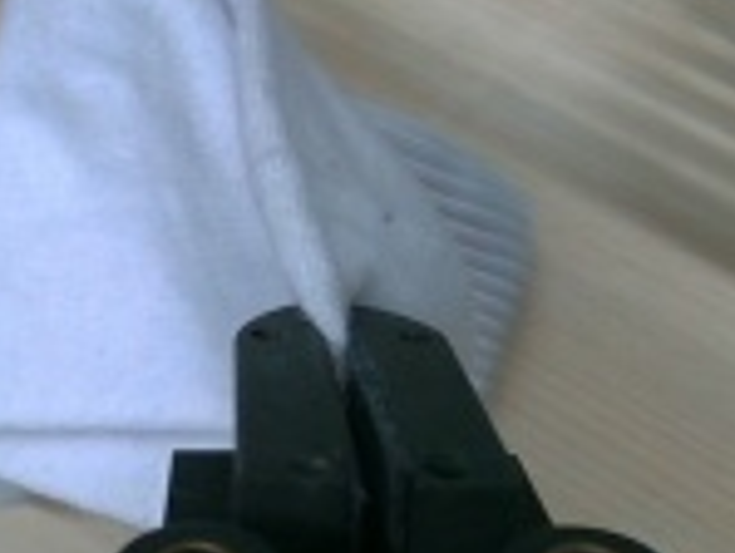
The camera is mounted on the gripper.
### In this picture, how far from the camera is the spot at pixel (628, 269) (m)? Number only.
0.196

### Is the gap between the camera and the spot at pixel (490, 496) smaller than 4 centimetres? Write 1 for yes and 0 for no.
0

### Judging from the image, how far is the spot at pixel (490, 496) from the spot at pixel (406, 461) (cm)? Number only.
0.6

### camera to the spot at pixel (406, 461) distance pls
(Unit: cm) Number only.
7.7

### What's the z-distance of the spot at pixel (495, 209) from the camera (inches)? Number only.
7.9

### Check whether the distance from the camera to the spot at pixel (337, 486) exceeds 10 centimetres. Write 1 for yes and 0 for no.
0

